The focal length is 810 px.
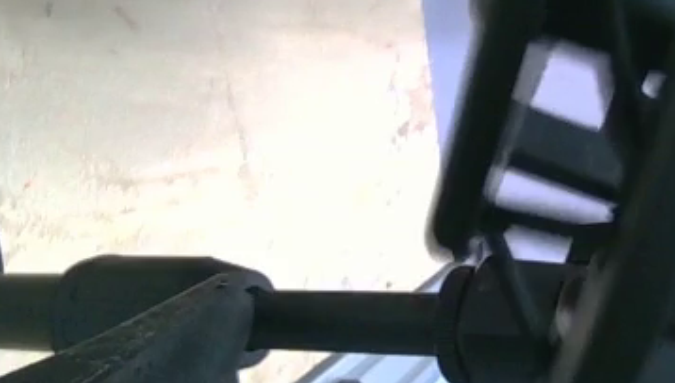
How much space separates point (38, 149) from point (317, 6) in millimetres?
198

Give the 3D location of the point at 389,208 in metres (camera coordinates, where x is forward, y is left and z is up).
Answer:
(0.527, -0.035, -0.011)

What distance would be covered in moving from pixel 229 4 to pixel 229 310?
27.9cm

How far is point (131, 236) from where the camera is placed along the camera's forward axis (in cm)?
34.5

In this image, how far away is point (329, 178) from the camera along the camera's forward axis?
467mm

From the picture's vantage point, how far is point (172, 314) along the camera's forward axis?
0.13 metres

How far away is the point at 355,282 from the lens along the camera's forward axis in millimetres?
489

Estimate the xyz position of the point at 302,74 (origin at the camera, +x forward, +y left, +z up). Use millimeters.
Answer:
(448, 17, 63)

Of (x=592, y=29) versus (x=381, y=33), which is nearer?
(x=592, y=29)

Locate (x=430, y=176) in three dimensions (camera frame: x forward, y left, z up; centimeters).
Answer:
(57.9, -6.8, 1.1)

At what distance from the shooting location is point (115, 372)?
0.10 m

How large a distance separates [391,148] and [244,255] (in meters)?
0.16

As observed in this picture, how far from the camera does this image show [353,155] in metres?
0.49

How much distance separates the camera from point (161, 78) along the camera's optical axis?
0.36m

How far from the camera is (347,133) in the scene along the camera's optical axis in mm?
487

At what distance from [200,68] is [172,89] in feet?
0.07

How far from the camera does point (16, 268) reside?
0.990 ft

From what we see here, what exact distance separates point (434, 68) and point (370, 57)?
9.9 centimetres

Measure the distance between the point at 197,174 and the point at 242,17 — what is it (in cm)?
8.3
